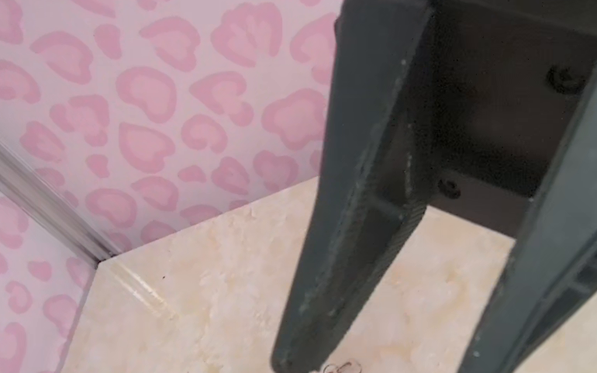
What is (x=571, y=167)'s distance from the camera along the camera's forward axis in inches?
3.62

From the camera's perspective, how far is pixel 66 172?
78.8cm

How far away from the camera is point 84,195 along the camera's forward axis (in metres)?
0.812

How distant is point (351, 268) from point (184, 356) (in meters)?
0.517

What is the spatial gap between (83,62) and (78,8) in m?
0.059

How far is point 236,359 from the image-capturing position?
1.792 ft

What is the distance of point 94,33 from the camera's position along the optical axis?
67.1 centimetres

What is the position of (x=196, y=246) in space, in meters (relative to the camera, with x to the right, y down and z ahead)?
(-0.132, 0.080, 0.722)

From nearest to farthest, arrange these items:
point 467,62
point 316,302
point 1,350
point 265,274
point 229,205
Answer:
1. point 316,302
2. point 467,62
3. point 265,274
4. point 1,350
5. point 229,205

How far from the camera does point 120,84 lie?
27.86 inches

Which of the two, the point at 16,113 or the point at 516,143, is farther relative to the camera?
the point at 16,113

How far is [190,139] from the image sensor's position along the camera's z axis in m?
0.750

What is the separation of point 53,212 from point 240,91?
32.1cm

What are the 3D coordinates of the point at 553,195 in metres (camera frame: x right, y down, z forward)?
(0.046, 0.002, 0.091)

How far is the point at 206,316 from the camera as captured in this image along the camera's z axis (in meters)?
0.616

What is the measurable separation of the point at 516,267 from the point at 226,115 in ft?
2.159

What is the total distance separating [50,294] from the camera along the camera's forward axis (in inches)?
30.13

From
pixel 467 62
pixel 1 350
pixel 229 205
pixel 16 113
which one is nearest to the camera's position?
pixel 467 62

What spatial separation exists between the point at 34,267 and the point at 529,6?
0.780 m

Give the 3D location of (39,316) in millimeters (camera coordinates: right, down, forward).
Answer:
(-341, 169, 735)

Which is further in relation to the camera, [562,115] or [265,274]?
[265,274]

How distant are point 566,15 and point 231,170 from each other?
0.688 m
